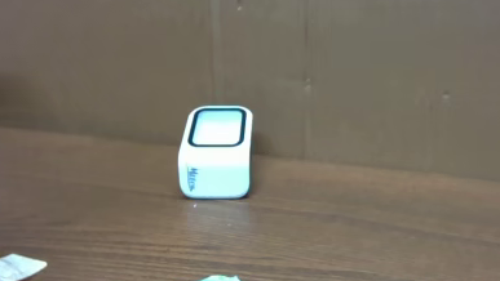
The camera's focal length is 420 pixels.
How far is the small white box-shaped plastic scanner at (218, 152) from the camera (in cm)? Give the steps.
True size ≈ 8.7 cm
Opposite edges: (180, 152), (250, 152)
Apparent size = 250 - 180 = 70 px
Distance from the camera = focal length · true size / apparent size = 420 · 8.7 / 70 = 52.2 cm
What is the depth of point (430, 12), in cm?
52.8
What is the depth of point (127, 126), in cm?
74.3
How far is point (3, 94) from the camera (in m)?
0.805
